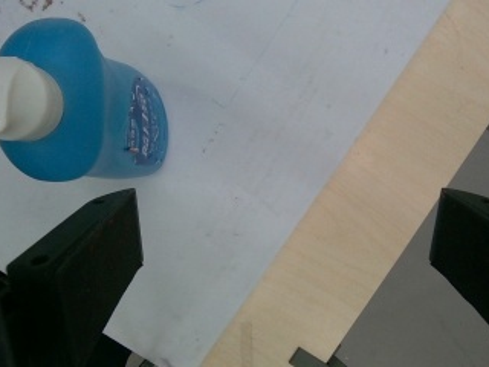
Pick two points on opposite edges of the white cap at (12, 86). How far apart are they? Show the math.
Actual size ≈ 3.1 cm
Edges: (12, 57), (12, 139)
Size in pixels = 139 - 57 = 82 px
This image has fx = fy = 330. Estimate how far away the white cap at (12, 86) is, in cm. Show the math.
Distance = focal length × actual size / size in pixels = 330 × 3.1 / 82 = 12.5 cm
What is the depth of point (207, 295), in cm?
33.0
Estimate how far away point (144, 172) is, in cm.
27.6
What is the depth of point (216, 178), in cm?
32.4
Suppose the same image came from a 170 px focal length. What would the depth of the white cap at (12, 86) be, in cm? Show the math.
Distance = focal length × actual size / size in pixels = 170 × 3.1 / 82 = 6.4 cm
